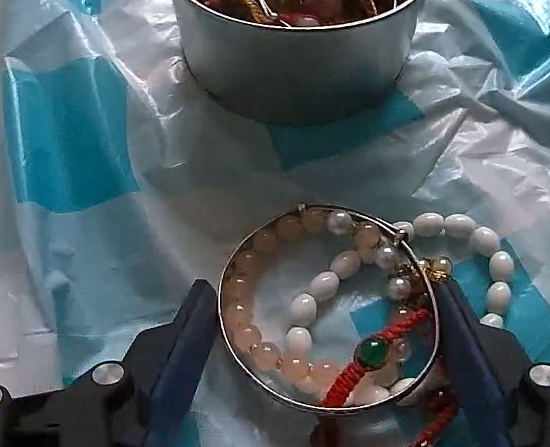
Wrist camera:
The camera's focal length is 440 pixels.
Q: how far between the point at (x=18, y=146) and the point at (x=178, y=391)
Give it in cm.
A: 9.6 cm
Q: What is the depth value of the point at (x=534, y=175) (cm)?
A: 13.7 cm
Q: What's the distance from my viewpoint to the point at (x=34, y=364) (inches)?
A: 4.5 in
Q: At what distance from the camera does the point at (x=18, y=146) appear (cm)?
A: 12.7 cm
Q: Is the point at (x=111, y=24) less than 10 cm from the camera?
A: No
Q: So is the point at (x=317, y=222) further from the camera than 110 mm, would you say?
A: Yes
